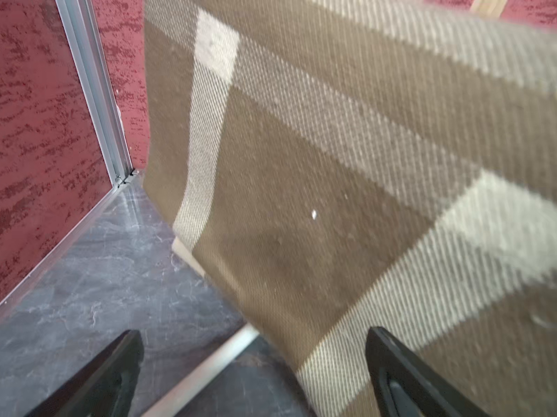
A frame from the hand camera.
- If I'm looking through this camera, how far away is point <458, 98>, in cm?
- 8.1 centimeters
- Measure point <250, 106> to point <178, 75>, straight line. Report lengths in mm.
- 61 millimeters
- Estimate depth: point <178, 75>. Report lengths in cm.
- 14.4 centimeters
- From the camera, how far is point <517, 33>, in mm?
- 76 millimeters
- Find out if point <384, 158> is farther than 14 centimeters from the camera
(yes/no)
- No
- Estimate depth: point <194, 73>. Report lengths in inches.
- 5.4 inches
